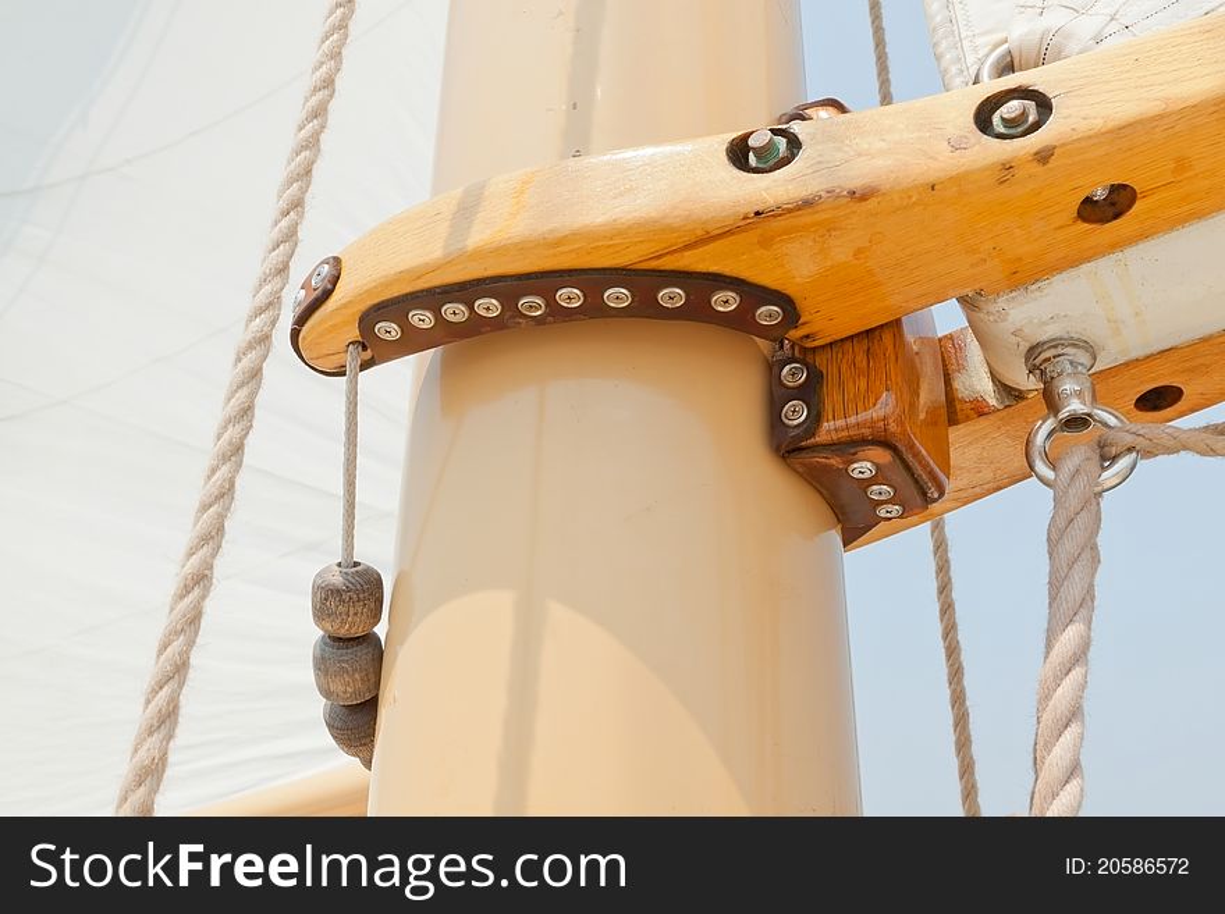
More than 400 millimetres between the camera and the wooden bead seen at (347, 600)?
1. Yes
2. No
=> 1
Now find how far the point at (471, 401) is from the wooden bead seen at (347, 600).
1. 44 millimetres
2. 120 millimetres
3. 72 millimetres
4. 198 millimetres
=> 2
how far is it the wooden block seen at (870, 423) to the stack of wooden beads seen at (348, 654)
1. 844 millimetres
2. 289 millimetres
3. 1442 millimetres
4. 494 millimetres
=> 2
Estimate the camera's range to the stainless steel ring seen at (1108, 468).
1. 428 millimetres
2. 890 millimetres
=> 2
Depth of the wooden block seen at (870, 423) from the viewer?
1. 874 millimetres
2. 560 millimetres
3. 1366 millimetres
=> 1
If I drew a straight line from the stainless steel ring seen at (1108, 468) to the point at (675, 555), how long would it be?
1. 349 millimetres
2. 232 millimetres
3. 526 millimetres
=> 2
